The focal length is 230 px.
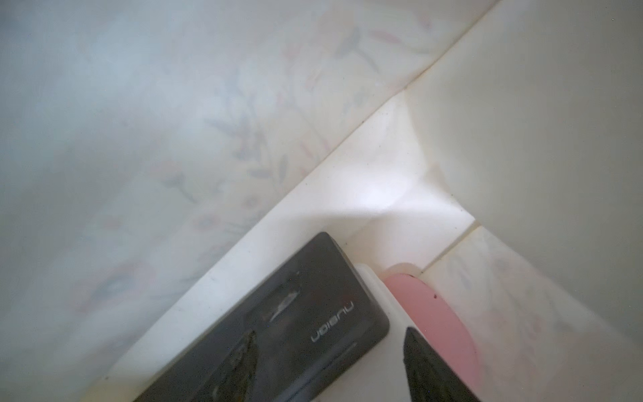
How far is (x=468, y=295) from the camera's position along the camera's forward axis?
0.200m

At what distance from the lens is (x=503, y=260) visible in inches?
8.09

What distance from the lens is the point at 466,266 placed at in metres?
0.211

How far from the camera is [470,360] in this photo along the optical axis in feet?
0.591

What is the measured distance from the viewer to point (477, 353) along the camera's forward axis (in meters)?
0.181

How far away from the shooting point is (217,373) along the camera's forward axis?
0.071m

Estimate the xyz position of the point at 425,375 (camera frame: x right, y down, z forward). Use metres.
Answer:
(0.033, 0.051, 0.073)

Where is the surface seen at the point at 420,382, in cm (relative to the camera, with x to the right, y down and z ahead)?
(3.3, 5.6, 7.7)

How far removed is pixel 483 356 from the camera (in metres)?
0.180

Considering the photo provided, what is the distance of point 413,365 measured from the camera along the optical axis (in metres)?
0.082

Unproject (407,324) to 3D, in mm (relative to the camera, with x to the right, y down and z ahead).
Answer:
(53, 69, 143)

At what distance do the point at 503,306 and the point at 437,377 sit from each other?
173mm

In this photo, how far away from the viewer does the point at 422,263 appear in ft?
0.725

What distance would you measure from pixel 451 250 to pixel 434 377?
17.8cm
